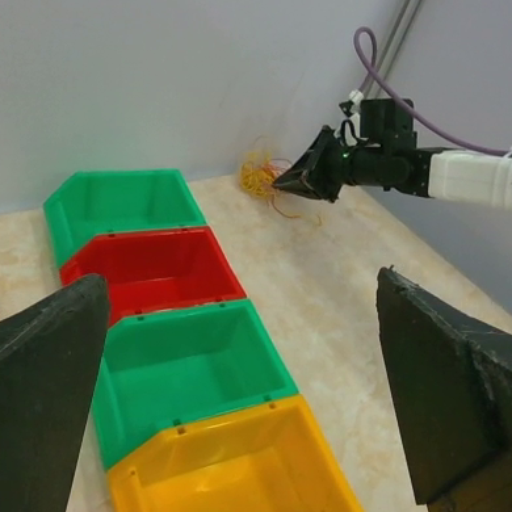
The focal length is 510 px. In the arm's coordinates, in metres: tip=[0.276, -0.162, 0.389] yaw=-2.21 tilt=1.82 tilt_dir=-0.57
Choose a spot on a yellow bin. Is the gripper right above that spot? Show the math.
Yellow bin: pixel (248, 470)
Spot straight below the gripper: below the image
Error right in the image ≈ 0.095 m
Error up in the image ≈ 0.152 m
Image right, in the arm's axes = (cos(yaw), sin(yaw)) = (cos(-2.21), sin(-2.21)) = (-0.597, -0.803)
Image up, in the arm's axes = (-sin(yaw), cos(yaw)) = (0.803, -0.597)
Move = error right * image right + error up * image up = 0.095 * (-0.597, -0.803) + 0.152 * (0.803, -0.597) = (0.065, -0.167) m
Target = tip + move = (0.276, -0.162) + (0.065, -0.167) = (0.341, -0.329) m
Length of the move = sqrt(0.065^2 + (-0.167)^2) = 0.179 m
Lined up (within 0.02 m)? 0.179 >= 0.02, so no
